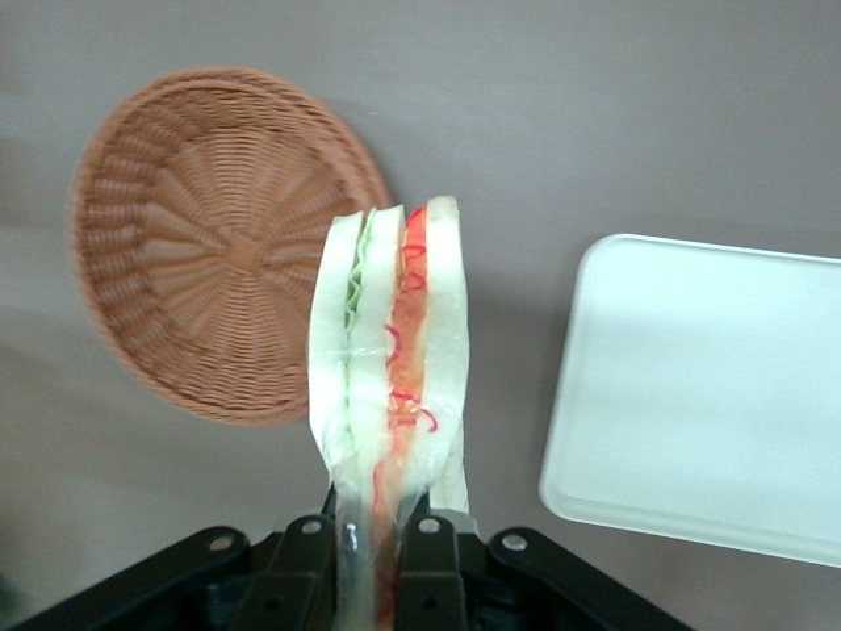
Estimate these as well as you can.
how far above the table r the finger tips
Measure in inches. About 11.9 inches
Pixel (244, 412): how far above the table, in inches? About 2.1 inches
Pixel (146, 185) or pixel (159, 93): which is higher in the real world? Pixel (159, 93)
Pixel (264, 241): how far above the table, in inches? About 0.6 inches
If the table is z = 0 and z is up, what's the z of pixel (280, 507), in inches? About 0.0 inches
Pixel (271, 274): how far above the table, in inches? About 0.6 inches
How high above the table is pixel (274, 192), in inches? About 0.6 inches
